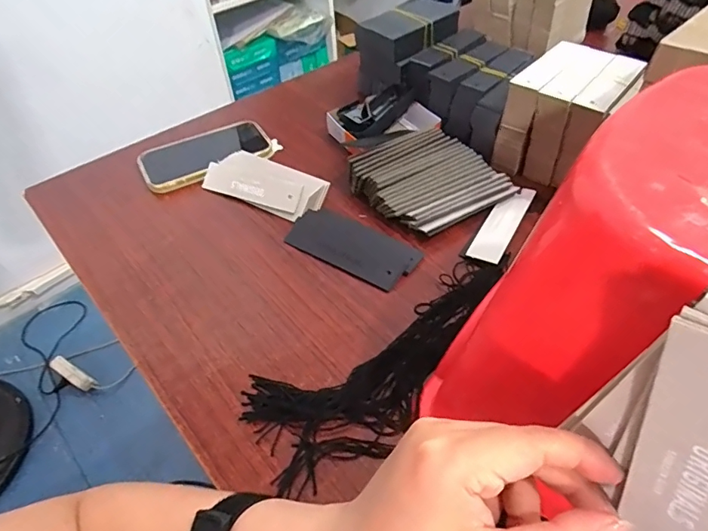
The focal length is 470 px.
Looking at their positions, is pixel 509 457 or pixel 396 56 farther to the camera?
pixel 396 56

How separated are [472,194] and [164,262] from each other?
331mm

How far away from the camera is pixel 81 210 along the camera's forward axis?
1.777 ft

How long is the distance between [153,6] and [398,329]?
1070 mm

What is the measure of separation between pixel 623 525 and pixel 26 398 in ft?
4.746

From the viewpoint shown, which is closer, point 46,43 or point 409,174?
point 409,174

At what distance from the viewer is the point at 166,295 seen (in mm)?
456

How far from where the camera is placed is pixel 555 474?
0.189m

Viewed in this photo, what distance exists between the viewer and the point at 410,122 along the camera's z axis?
633mm

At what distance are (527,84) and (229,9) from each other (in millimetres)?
1182

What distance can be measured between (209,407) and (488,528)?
260 millimetres

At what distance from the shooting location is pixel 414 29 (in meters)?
0.592

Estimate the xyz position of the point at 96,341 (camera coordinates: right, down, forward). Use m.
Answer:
(-0.725, 0.213, 1.327)

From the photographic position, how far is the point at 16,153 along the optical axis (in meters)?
1.205

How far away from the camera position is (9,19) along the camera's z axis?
0.792 metres

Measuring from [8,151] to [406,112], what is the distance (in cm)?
109.8

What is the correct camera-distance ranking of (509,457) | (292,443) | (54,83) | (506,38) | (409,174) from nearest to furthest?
(509,457) < (292,443) < (409,174) < (506,38) < (54,83)

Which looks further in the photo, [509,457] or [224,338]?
[224,338]

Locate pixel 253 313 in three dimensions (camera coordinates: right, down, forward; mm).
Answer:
(-91, 44, 431)

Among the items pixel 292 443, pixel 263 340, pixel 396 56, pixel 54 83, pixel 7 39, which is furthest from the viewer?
pixel 54 83

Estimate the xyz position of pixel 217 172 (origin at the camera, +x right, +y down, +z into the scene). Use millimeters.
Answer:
(-160, -109, 552)

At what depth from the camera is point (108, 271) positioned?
0.471 meters

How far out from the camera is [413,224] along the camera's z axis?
48.0 cm
